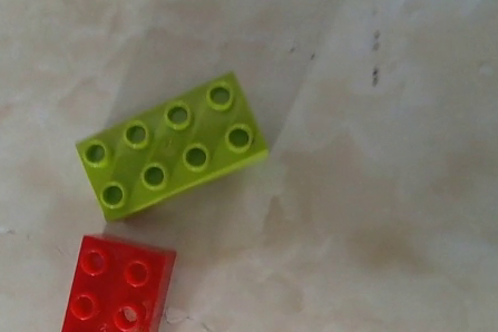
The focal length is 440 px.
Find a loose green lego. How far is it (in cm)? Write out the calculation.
Position in the image: (173, 144)
Opposite edges: (92, 184), (252, 113)
Apparent size = √((252 − 92)² + (184 − 113)²) = 175 px
Physical size ≈ 6.2 cm
Distance from the camera = focal length × physical size ÷ apparent size = 440 × 6.2 ÷ 175 = 15.6 cm
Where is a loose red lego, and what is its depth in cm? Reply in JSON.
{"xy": [110, 329], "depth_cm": 15.7}
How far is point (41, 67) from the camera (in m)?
0.18
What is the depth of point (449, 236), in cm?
16.4
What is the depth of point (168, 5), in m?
0.18
